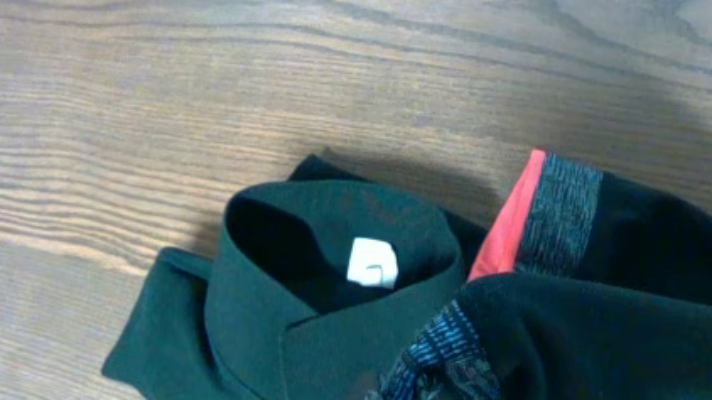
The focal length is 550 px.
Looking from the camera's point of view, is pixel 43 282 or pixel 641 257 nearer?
pixel 641 257

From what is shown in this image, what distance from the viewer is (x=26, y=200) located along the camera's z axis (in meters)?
0.475

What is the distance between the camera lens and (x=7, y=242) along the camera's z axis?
1.537ft

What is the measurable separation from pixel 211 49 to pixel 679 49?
1.156ft

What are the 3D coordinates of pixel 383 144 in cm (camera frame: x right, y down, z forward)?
(2.1, -4.0, 39.4)

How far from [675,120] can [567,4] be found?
4.46 inches

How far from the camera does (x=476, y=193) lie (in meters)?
0.364

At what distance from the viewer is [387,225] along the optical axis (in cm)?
32.9

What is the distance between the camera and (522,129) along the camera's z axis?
1.205ft

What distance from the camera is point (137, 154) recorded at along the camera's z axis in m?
0.453

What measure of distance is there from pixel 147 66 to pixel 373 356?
1.062 feet

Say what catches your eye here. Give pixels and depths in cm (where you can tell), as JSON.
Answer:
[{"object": "black collared shirt", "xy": [309, 299], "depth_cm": 31.9}, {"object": "orange-red inner band", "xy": [503, 227]}, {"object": "grey patterned waistband", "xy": [441, 345]}]

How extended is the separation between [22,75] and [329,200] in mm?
351

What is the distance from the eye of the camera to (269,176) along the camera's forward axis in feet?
1.356

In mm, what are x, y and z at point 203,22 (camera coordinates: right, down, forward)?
(-127, -148, 471)

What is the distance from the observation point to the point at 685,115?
13.29 inches

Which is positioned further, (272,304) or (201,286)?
(201,286)

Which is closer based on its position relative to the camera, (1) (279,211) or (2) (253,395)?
(2) (253,395)
